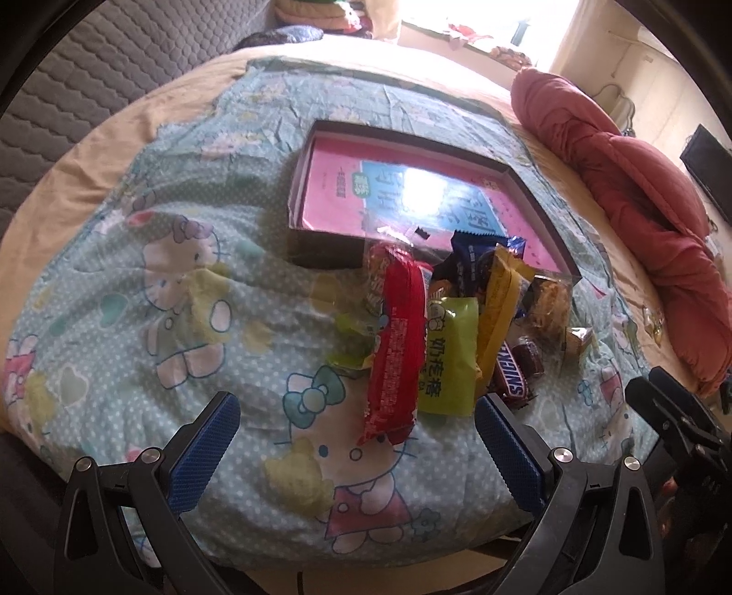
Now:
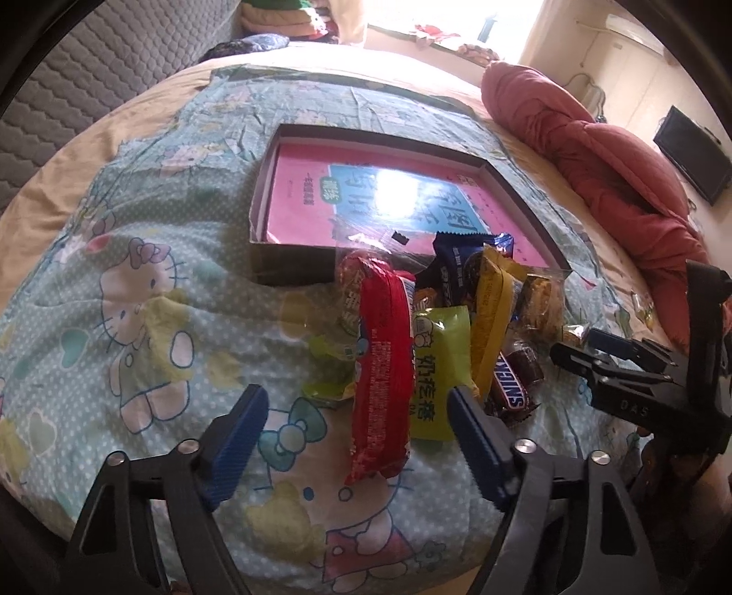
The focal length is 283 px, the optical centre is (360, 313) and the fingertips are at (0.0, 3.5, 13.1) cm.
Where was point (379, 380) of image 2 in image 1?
[395, 351]
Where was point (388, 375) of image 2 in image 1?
[402, 348]
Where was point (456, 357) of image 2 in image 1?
[464, 341]
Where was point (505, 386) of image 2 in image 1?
[507, 374]
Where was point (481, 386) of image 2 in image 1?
[484, 370]
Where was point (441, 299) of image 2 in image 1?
[455, 290]
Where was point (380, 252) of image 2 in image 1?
[404, 244]
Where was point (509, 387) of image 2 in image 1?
[511, 376]
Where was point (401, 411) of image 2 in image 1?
[412, 382]
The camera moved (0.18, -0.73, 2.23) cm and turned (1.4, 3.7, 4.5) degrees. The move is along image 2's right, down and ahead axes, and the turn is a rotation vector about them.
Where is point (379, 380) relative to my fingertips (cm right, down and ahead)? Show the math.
Match in image 1: (395, 351)
Lens distortion: small
Without the rotation = (395, 351) rotated by (-1.4, -3.7, -4.5) degrees = (380, 356)
Disparity in y = 356 − 380 = -24 px
Pixels from centre = 356 − 313 = 43 px
Depth = (focal length × move down − pixels from centre × move ahead) / disparity = (283 × (-0.73) − 43 × 2.23) / (-24) = (-206.59 − 95.89) / (-24) = -302.48 / (-24) = 12.6 cm
Right of the camera = (x − centre x) × depth / focal length = (379 − 360) × 12.6 / 283 = 0.8 cm
Down from the camera = (y − centre y) × depth / focal length = (380 − 313) × 12.6 / 283 = 3.0 cm
From the fingertips = (right, down, depth) − fingertips = (0.8, 3.0, 12.6) − (0.0, 3.5, 13.1) = (0.8, -0.5, -0.5) cm
Would closing now pinch that exact spot? yes
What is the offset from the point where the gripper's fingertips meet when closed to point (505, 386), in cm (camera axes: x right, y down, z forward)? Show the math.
Match in image 1: (507, 374)
Lens distortion: too large to triangulate
Depth by eye ≈ 16.3 cm
Right of the camera ≈ 9.5 cm
Down from the camera ≈ 4.7 cm
From the fingertips = (right, down, depth) − fingertips = (9.5, 4.7, 16.3) − (0.0, 3.5, 13.1) = (9.5, 1.2, 3.2) cm
Would closing now pinch that exact spot? no
